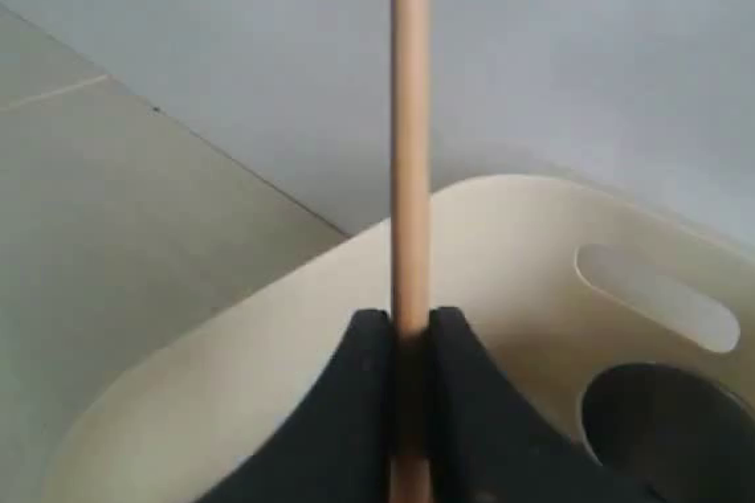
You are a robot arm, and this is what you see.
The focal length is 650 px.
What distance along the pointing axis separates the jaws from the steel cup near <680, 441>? 11.5 centimetres or so.
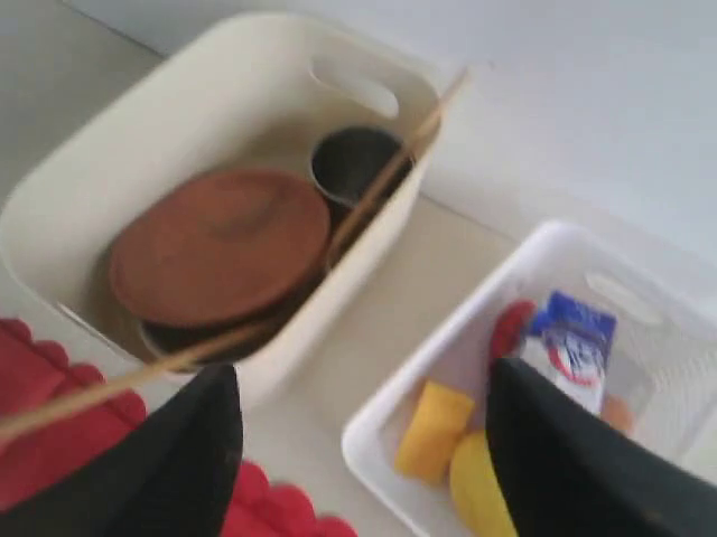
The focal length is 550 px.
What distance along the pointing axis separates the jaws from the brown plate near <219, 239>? 25.7 centimetres or so.
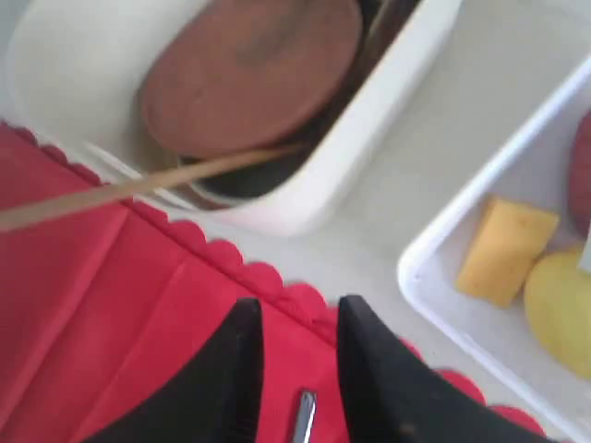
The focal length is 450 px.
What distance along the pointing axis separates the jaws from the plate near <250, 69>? 18.6 centimetres or so.
